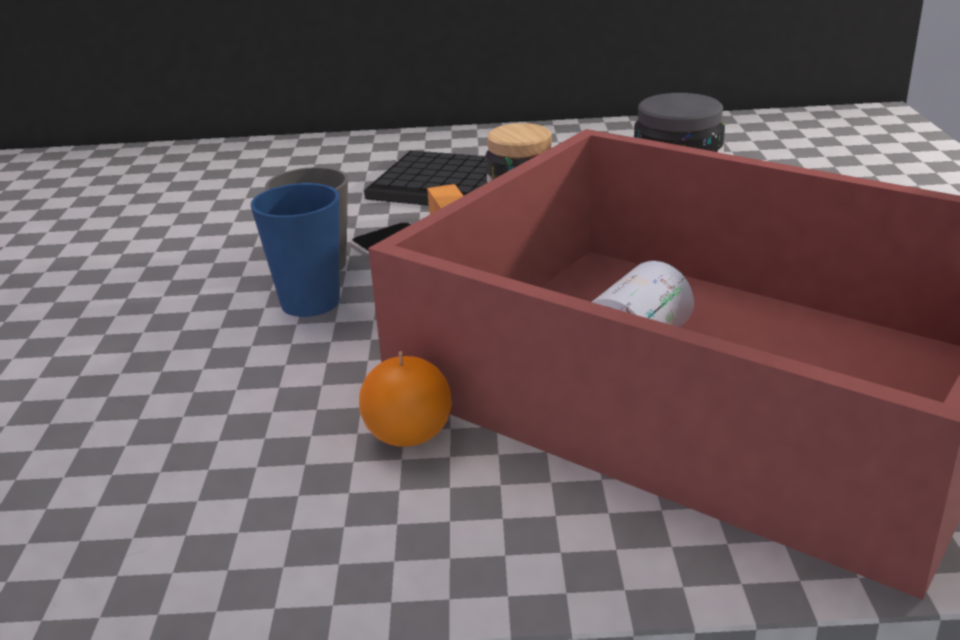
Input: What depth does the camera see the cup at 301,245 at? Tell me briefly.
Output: Roughly 831 mm.
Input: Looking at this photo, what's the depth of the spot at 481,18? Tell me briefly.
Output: Looks like 1268 mm.
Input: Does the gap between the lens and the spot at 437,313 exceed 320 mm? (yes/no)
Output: Yes
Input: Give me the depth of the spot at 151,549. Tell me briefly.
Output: Estimated at 618 mm.
